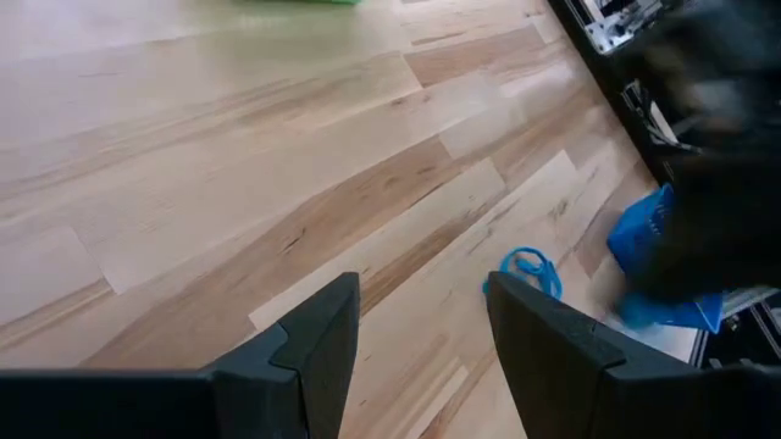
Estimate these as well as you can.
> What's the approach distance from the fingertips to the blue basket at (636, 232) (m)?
approx. 0.323 metres
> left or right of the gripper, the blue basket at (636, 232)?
right
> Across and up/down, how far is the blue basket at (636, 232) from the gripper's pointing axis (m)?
right: 0.267 metres and down: 0.108 metres
